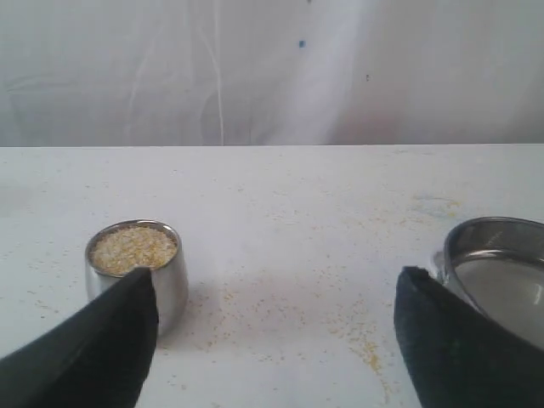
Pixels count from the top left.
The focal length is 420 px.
how much to nudge the hand left or right for the small steel cup seen at (168, 278) -> 0.075 m to the left.
